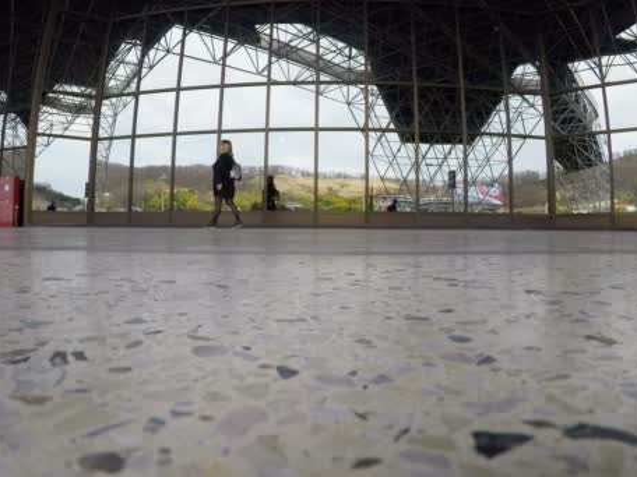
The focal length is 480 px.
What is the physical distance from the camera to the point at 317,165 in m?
14.3

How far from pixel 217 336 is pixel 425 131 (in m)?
15.0

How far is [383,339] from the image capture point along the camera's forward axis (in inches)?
20.2

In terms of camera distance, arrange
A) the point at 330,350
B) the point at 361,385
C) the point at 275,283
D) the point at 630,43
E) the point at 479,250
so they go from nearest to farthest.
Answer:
the point at 361,385 < the point at 330,350 < the point at 275,283 < the point at 479,250 < the point at 630,43

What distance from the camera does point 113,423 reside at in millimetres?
275

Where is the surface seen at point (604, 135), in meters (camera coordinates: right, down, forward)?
(8.63, -3.10, 14.31)

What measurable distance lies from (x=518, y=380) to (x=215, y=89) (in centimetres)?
1531

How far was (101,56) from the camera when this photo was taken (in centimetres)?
1597

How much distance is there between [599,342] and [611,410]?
23 centimetres

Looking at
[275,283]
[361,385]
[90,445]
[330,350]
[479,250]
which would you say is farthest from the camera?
[479,250]

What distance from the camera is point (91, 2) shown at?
15.4 m

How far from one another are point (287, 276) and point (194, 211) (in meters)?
14.1

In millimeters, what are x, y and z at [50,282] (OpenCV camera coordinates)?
(-582, 96, 1068)

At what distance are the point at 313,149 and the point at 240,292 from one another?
1357cm

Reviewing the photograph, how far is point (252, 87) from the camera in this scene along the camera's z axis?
14.5 meters

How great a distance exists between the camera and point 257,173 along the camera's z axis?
47.3ft

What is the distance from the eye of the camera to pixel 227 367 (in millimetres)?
394

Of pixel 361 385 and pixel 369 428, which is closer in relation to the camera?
pixel 369 428

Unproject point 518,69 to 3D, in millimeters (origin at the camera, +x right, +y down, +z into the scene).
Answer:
(6531, -5526, 15518)

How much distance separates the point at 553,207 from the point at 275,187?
8.79 meters

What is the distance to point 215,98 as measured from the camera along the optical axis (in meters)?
14.6

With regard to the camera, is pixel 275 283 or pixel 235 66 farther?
pixel 235 66

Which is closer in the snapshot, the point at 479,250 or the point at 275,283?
the point at 275,283
